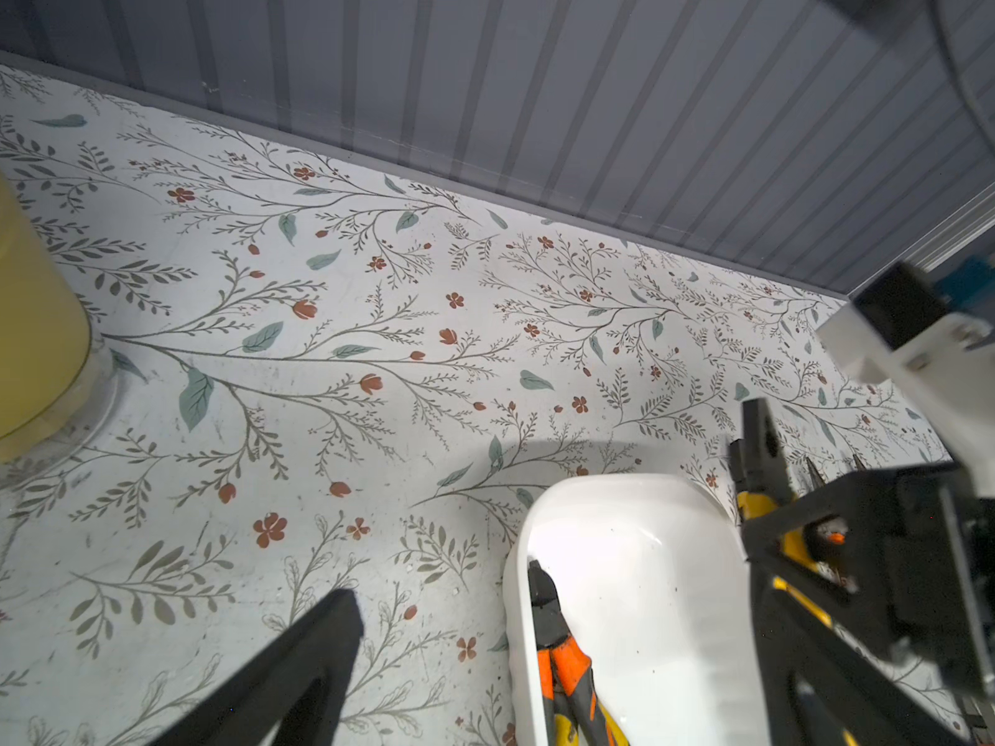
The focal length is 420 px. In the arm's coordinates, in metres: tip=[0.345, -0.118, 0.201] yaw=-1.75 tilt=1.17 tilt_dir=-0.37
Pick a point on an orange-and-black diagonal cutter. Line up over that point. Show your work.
Orange-and-black diagonal cutter: at (555, 641)
Going straight down, the gripper lands at: (416, 674)
Gap right in the picture ~ 0.068 m
Gap up in the picture ~ 0.014 m
Picture right, in the arm's axes = (cos(yaw), sin(yaw)) = (cos(-1.75), sin(-1.75)) = (-0.178, -0.984)
Picture up, in the arm's axes = (-sin(yaw), cos(yaw)) = (0.984, -0.178)
Move = gap right * picture right + gap up * picture up = 0.068 * (-0.178, -0.984) + 0.014 * (0.984, -0.178) = (0.002, -0.069) m
Target = tip + move = (0.345, -0.118) + (0.002, -0.069) = (0.347, -0.187) m
Distance to move = sqrt(0.002**2 + (-0.069)**2) = 0.069 m
Already lined up (within 0.02 m)? 0.069 >= 0.02, so no
